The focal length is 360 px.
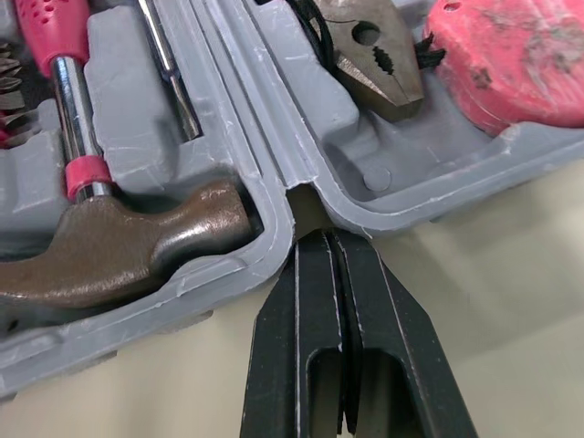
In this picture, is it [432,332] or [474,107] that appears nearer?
[432,332]

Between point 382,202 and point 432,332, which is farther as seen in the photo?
point 382,202

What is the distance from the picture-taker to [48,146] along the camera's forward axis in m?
0.10

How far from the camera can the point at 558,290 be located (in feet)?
0.32

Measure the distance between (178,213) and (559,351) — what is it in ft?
0.34

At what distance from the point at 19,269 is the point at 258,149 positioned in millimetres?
63

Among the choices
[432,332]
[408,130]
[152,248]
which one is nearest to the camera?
[432,332]

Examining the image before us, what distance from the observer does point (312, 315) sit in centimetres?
6.3

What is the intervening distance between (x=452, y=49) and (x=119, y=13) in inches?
4.07

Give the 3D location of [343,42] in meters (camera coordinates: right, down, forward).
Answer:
(0.015, -0.052, 0.105)

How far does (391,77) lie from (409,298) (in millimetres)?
63

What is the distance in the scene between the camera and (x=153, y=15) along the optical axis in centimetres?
11.5

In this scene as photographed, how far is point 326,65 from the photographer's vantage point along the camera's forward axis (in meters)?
0.10

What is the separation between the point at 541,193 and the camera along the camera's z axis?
4.02 inches

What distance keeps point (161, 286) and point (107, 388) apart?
0.04m

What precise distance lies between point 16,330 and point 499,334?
0.411 ft

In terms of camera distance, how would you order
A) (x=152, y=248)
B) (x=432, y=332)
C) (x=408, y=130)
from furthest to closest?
(x=408, y=130)
(x=152, y=248)
(x=432, y=332)

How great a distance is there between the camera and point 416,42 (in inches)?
4.42

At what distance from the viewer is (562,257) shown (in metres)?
0.10

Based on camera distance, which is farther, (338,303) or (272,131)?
(272,131)

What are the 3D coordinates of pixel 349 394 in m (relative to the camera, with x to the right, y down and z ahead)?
(0.010, 0.032, 0.064)

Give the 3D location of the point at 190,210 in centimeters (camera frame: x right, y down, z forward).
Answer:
(-2.5, -0.2, 8.7)

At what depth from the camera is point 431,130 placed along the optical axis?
104mm
